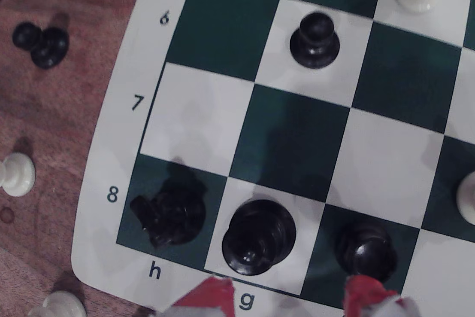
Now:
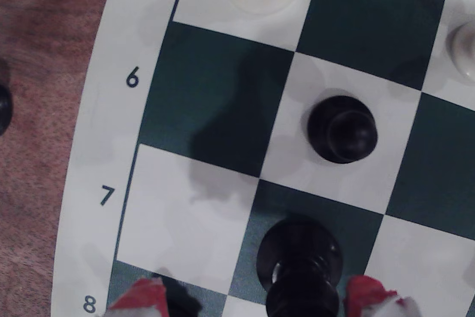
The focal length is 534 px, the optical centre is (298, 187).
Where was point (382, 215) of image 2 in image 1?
[348, 108]
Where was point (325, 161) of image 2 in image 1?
[303, 68]
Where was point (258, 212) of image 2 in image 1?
[253, 107]
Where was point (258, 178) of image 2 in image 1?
[253, 82]
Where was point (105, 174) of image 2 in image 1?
[137, 86]
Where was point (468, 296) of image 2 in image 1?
[428, 177]
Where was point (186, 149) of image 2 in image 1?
[201, 64]
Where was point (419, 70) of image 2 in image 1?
[371, 6]
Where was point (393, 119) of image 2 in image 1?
[352, 39]
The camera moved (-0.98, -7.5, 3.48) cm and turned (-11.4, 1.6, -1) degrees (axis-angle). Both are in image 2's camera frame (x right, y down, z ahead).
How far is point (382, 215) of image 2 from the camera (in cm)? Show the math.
Match in image 1: (348, 108)
Lens distortion: small
Without the rotation = (348, 108) rotated by (11.4, -1.6, 1) degrees = (338, -4)
Disparity in y = -4 - 215 = -219 px
Pixels from centre = -4 - 187 = -191 px
Depth = (focal length * move down - pixels from centre * move ahead) / disparity = (534 * (-7.5) - (-191) * 3.48) / (-219) = (-4005 - (-664.68)) / (-219) = -3340.32 / (-219) = 15.3 cm
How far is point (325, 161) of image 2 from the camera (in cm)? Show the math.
Match in image 1: (303, 68)
Lens distortion: small
Without the rotation = (303, 68) rotated by (11.4, -1.6, 1) degrees = (291, -50)
Disparity in y = -50 - 161 = -211 px
Pixels from centre = -50 - 187 = -237 px
Depth = (focal length * move down - pixels from centre * move ahead) / disparity = (534 * (-7.5) - (-237) * 3.48) / (-211) = (-4005 - (-824.76)) / (-211) = -3180.24 / (-211) = 15.1 cm
